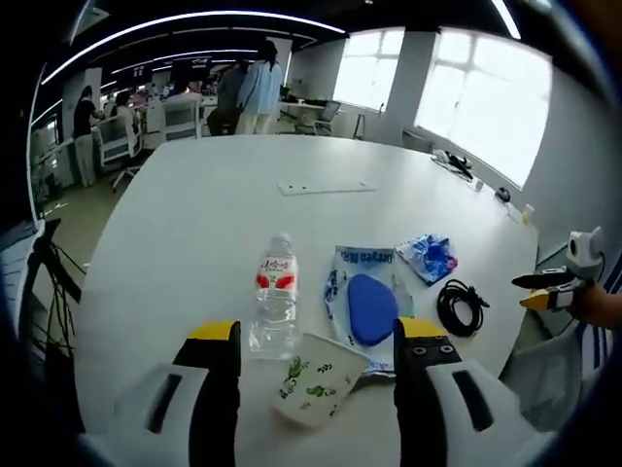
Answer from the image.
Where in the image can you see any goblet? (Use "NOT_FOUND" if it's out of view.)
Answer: NOT_FOUND
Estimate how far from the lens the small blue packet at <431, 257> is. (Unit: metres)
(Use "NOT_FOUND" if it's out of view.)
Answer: The range from the camera to the small blue packet at <431, 257> is 0.371 metres.
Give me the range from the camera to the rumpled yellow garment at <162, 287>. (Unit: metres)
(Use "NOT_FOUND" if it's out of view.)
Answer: NOT_FOUND
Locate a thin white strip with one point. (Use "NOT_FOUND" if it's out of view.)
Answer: <326, 187>
